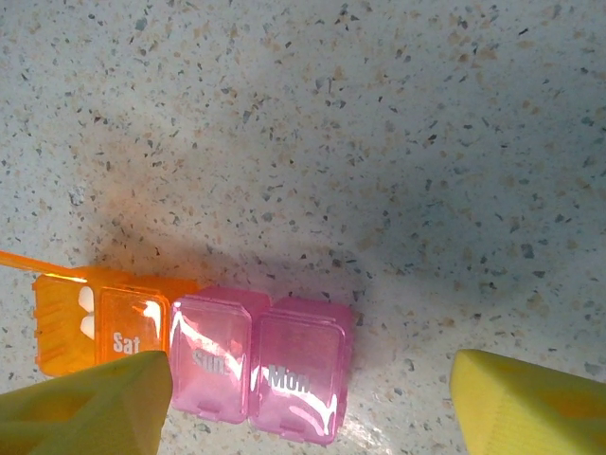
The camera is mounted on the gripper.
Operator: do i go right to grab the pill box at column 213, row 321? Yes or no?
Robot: no
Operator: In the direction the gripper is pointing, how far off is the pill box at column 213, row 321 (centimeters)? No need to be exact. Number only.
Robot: 2
